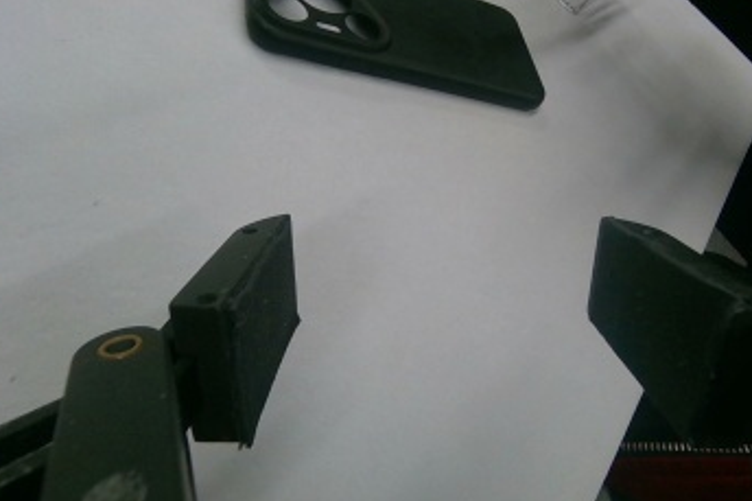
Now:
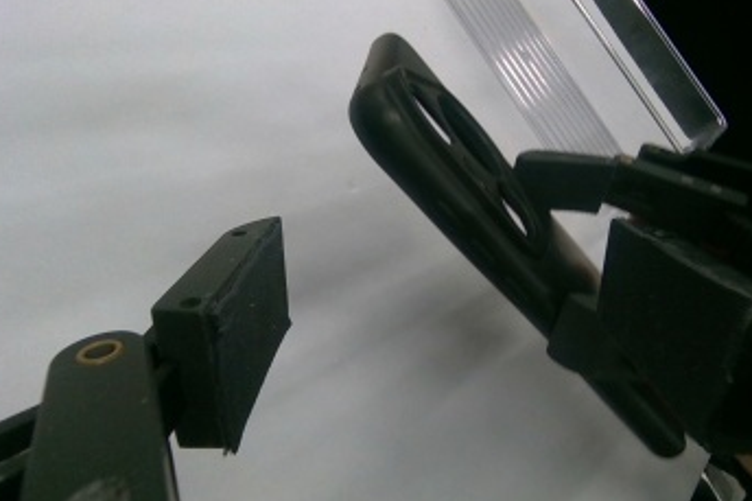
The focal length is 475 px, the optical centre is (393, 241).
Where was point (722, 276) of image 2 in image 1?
on the gripper
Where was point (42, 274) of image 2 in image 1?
[113, 14]
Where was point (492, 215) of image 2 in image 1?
moved
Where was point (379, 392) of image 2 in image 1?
[419, 122]
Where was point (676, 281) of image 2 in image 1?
on the gripper
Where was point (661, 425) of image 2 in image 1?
moved
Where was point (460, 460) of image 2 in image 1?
[501, 177]
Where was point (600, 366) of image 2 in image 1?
moved
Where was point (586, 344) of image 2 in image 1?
moved
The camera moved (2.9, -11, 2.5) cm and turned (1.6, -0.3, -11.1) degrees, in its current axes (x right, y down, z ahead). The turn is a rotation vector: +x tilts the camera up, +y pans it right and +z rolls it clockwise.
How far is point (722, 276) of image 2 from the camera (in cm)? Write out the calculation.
In image 1: it moves with the camera, so can't triangulate
Depth ≈ 7.2 cm
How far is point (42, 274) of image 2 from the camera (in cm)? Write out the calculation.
In image 1: (113, 14)
Lens distortion: small
Corrected for the turn = (113, 14) rotated by (-1.6, 0.3, 11.1) degrees = (167, -18)
Parallax in y = -18 − 274 = -292 px
Pixels from centre = -18 − 241 = -259 px
Depth = (focal length × move down − pixels from centre × move ahead) ÷ parallax = (475 × (-11) − (-259) × 2.5) ÷ (-292) = (-5225 − (-647.5)) ÷ (-292) = -4577.5 ÷ (-292) = 15.7 cm
